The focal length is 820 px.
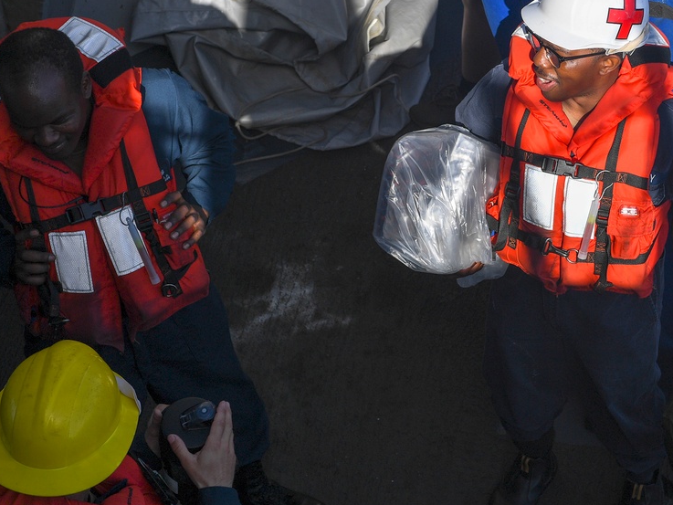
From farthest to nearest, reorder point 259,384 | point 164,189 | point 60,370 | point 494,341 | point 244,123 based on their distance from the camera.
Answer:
point 244,123, point 259,384, point 494,341, point 164,189, point 60,370

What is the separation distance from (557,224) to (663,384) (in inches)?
46.0

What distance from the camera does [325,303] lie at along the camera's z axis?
4176mm

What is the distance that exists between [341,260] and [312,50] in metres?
1.32

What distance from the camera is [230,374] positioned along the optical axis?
10.1 feet

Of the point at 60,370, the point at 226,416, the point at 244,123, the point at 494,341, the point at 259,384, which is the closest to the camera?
the point at 60,370

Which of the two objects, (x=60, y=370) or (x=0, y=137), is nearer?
(x=60, y=370)

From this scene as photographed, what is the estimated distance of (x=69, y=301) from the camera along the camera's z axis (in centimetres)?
274

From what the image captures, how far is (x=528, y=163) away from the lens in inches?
107

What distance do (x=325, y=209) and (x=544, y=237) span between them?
1919mm

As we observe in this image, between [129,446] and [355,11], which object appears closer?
[129,446]

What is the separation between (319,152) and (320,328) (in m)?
1.19

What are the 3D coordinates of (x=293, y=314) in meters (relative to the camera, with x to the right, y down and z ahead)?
(-0.22, 0.32, 4.15)

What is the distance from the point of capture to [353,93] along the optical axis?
15.6 ft

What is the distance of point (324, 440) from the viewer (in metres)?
3.69

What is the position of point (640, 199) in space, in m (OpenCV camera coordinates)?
(0.95, -0.17, 2.55)

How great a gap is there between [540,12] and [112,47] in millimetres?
1397

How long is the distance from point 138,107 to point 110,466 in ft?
3.83

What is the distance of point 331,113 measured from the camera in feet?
15.5

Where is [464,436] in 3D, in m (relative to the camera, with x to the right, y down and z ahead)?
(0.57, 0.82, 3.64)

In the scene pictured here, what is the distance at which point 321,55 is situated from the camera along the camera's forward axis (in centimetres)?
474

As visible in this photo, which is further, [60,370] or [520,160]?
[520,160]

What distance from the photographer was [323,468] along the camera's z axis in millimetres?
3597
